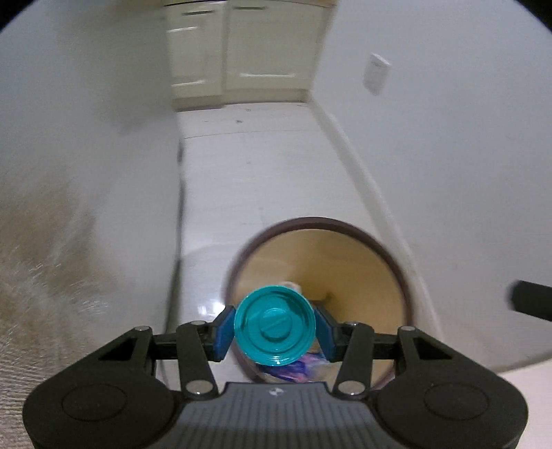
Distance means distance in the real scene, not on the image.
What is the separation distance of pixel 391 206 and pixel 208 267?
1.612ft

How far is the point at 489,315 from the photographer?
36.1 cm

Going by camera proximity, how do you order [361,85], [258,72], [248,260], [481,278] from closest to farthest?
[248,260]
[481,278]
[361,85]
[258,72]

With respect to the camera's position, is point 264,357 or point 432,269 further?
point 432,269

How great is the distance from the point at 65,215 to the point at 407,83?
672 mm

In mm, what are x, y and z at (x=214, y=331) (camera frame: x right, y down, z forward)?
(-26, 34, 105)

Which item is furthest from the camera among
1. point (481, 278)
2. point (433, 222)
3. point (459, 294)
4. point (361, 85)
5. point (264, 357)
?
point (361, 85)

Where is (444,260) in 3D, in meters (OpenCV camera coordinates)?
(0.369, 0.018, 0.479)

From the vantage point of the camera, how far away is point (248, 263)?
0.328m

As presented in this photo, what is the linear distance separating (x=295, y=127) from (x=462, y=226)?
684mm

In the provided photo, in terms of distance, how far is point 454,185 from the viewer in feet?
1.375

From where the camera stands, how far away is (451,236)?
45.4 cm

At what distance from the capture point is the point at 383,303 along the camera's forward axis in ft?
1.211

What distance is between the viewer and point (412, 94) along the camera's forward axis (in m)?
0.454

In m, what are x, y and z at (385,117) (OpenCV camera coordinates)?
(0.289, -0.354, 0.569)

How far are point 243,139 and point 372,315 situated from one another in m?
0.695

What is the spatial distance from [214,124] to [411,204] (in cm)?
70.9

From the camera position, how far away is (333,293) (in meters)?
0.483

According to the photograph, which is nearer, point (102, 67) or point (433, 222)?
point (102, 67)

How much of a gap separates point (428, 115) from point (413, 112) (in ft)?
0.162

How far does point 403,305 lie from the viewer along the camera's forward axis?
0.322 meters

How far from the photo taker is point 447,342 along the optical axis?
474 millimetres

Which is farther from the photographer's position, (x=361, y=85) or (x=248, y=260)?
(x=361, y=85)
